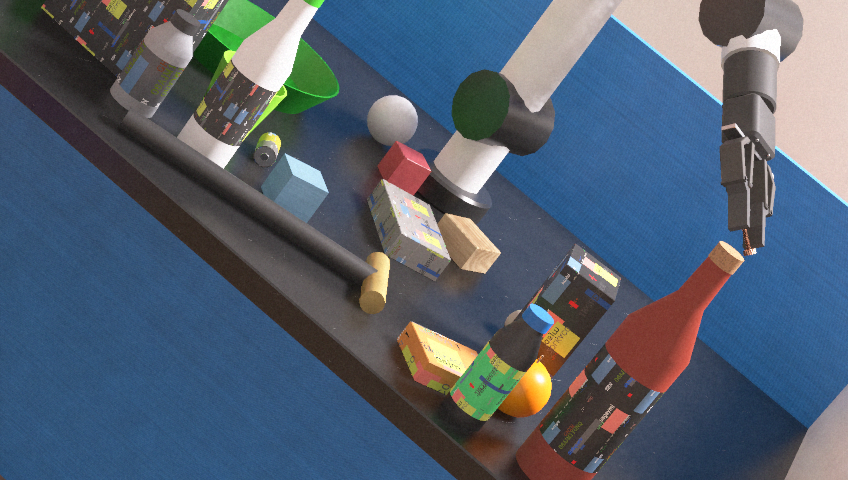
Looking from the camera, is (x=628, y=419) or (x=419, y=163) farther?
(x=419, y=163)

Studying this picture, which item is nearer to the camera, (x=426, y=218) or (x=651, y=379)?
(x=651, y=379)

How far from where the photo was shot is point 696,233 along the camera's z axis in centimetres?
257.0

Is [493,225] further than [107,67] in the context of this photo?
Yes

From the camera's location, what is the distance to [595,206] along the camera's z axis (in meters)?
2.610

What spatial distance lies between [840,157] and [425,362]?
4408 millimetres

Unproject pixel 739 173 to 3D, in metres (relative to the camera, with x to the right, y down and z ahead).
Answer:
(0.361, -0.076, 2.089)

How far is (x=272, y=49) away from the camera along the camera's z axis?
1899mm

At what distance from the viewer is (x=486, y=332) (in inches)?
81.94

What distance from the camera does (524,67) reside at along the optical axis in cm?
228.9

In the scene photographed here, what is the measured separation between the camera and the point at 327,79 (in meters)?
2.362

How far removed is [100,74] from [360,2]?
2.462ft

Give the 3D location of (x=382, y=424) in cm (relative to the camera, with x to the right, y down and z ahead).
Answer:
(-6.3, 27.9, 276.4)

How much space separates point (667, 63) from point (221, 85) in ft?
2.757

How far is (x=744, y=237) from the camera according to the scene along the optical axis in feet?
6.859

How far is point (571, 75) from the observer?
8.507ft

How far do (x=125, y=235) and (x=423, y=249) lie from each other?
897 millimetres
